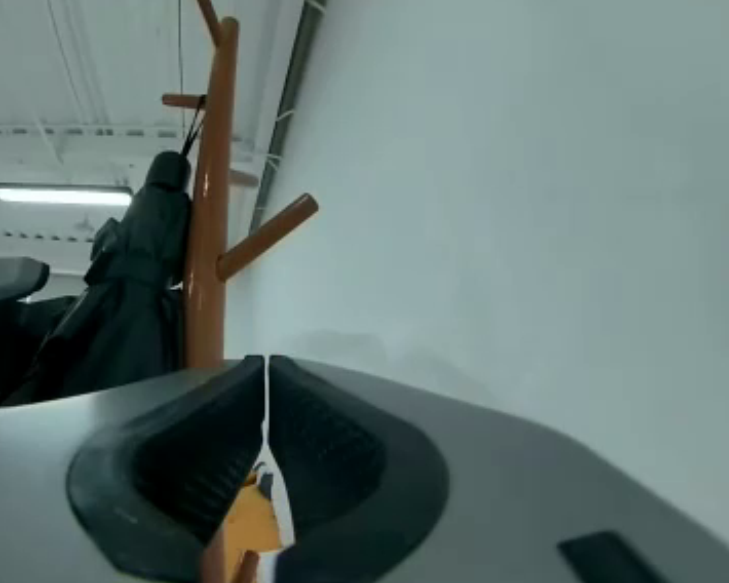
Seen from the camera, pixel (x=276, y=60) lies at a depth of 1.240 meters.
The distance from pixel (x=58, y=23) to pixel (x=276, y=60) is 1.274 meters.
Between pixel (x=70, y=278) and pixel (x=35, y=5), the one that comes first in depth is pixel (x=35, y=5).
Relative to the camera, pixel (x=44, y=17) sits at a depth of 0.603 meters.
Between pixel (x=58, y=23) and pixel (x=175, y=247), the nearer to the camera turns out to be pixel (x=175, y=247).
The distance from the camera to pixel (x=551, y=132) is 0.386 meters.
Measured point to point, pixel (x=70, y=278) and pixel (x=44, y=17) are 3.201 meters apart.
